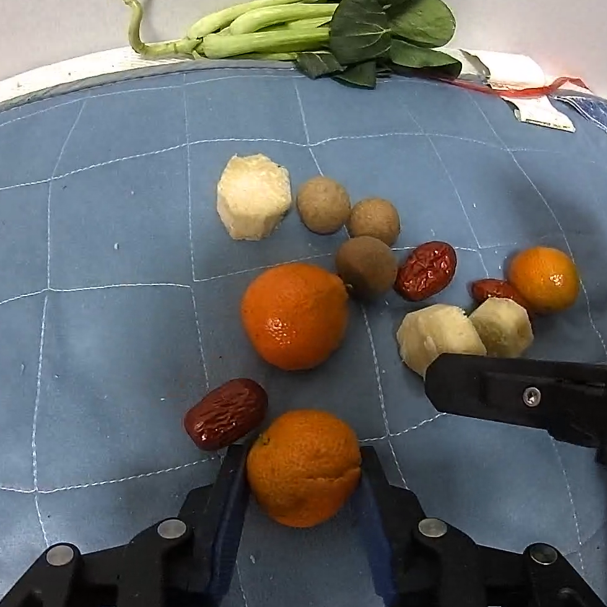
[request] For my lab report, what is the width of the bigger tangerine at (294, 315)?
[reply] Roughly 33 mm
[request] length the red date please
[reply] Roughly 27 mm
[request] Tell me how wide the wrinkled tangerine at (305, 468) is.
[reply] Roughly 30 mm
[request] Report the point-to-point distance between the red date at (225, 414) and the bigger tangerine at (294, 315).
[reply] Roughly 35 mm
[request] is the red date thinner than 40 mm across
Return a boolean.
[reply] True
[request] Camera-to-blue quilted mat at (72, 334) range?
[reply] Roughly 118 mm
